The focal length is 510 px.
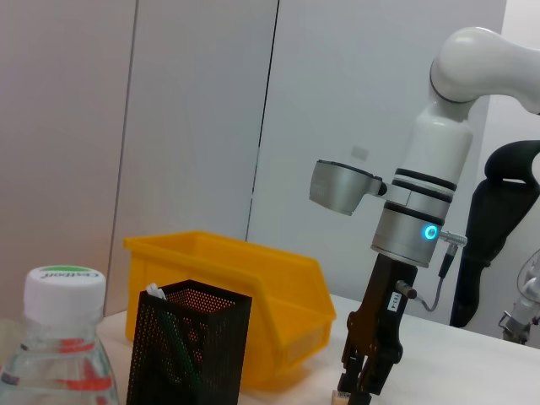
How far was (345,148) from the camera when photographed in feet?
3.127

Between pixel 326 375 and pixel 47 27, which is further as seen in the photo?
pixel 326 375

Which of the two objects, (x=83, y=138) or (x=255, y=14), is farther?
(x=255, y=14)

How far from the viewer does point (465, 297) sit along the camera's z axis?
87.64 inches

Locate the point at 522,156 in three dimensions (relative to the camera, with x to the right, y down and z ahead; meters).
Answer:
(1.106, -0.208, 2.225)

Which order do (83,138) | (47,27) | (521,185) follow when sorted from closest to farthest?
(47,27) → (83,138) → (521,185)

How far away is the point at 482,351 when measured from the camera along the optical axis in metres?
0.745

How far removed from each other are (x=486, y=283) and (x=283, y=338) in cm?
219.7

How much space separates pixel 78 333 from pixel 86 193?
418mm

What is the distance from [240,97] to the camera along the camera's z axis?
0.900 metres

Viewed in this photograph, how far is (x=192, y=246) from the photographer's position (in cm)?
68.6

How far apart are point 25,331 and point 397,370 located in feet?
1.683

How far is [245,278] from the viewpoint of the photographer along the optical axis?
506mm

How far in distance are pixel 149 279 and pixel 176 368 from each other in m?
0.175

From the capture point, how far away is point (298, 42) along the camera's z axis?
37.99 inches

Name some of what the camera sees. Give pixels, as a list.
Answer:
- eraser [339,396]

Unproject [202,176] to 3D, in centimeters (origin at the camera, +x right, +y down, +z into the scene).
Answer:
(-10.1, -4.5, 82.9)

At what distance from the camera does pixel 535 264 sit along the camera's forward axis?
6.366 feet
